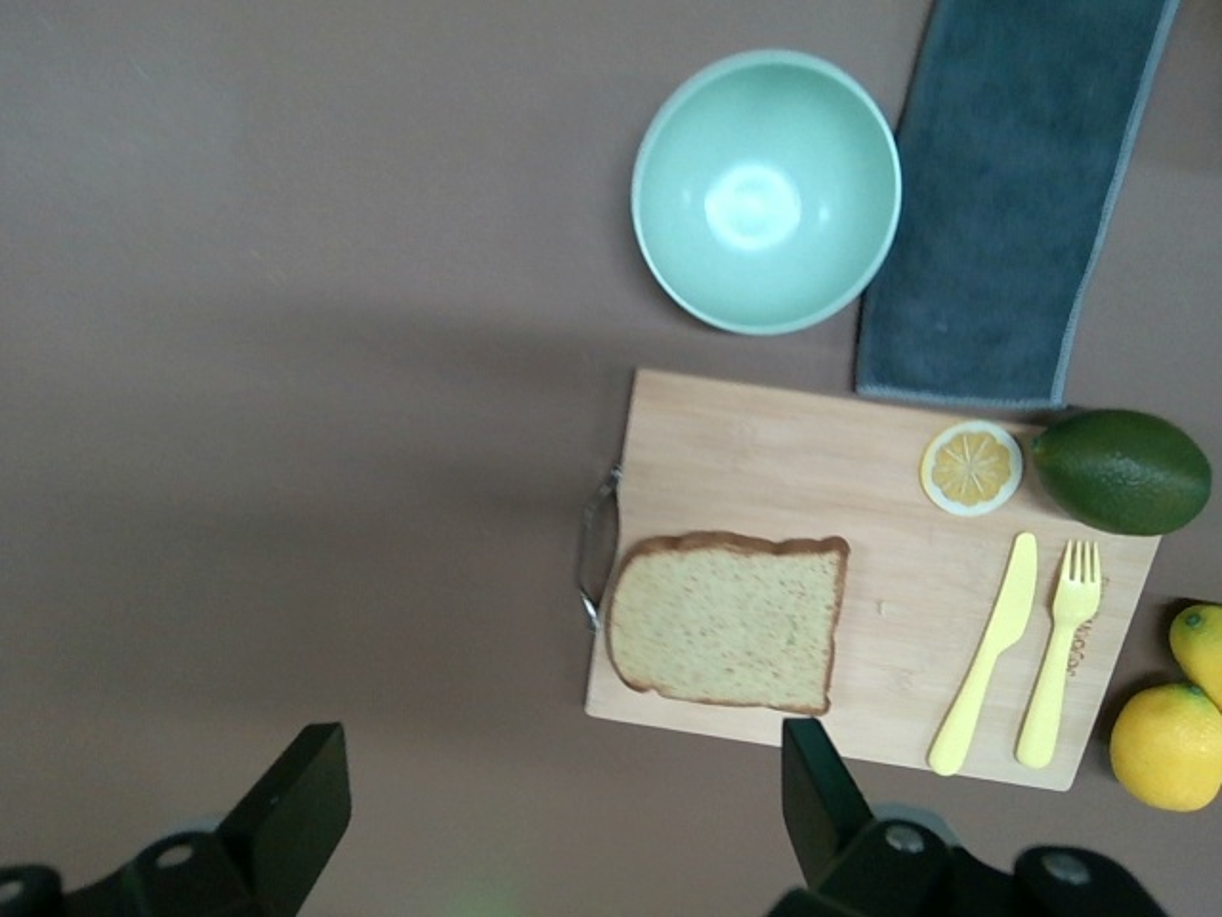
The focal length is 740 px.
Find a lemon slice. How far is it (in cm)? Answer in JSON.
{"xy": [974, 459], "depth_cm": 43.4}
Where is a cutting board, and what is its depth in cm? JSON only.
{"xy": [753, 459], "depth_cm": 44.7}
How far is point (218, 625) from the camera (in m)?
0.51
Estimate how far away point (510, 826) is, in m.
0.54
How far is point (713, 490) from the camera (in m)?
0.45
